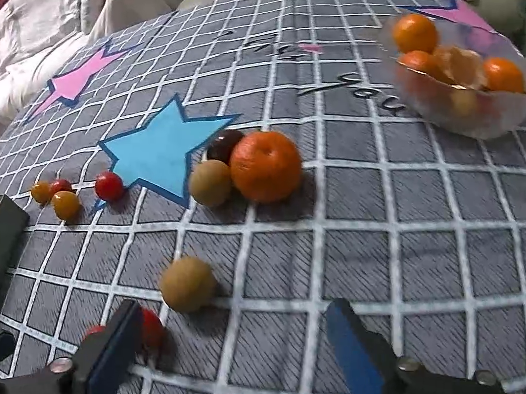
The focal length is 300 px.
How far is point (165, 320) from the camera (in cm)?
15.0
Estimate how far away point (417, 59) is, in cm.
14.0
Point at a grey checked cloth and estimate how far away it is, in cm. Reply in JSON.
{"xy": [478, 255], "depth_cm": 11.6}
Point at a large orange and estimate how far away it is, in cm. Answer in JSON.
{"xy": [266, 166], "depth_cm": 14.8}
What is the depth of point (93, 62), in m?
0.429
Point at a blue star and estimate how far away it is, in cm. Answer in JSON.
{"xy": [152, 156], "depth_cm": 22.2}
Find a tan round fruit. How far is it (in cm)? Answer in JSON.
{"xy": [187, 284], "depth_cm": 13.5}
